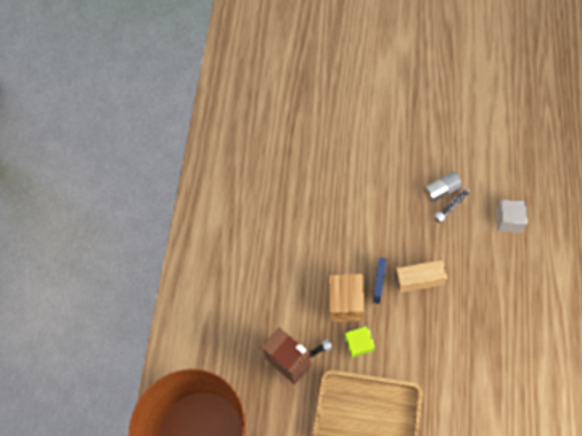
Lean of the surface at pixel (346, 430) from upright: 90°
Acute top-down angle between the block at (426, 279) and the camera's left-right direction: 9°
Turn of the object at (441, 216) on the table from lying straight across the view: 43°
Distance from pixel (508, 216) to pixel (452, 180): 0.10 metres
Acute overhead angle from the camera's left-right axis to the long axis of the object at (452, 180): 28°
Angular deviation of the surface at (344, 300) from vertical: 90°
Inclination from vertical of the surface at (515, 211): 90°
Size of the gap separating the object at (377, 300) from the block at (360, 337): 0.04 metres
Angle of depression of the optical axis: 66°
